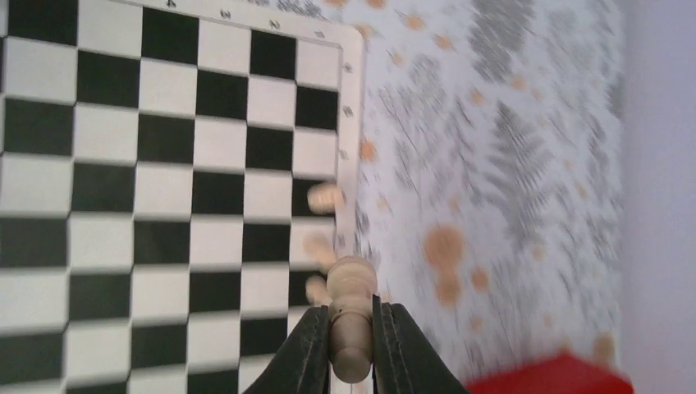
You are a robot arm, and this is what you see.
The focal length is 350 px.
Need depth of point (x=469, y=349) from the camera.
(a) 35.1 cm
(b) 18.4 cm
(a) 35.1 cm
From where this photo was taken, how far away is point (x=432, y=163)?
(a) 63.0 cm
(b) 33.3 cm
(b) 33.3 cm
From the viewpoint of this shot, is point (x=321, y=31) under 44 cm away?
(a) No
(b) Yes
(b) Yes
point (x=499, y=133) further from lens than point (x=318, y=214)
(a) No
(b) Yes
(b) Yes
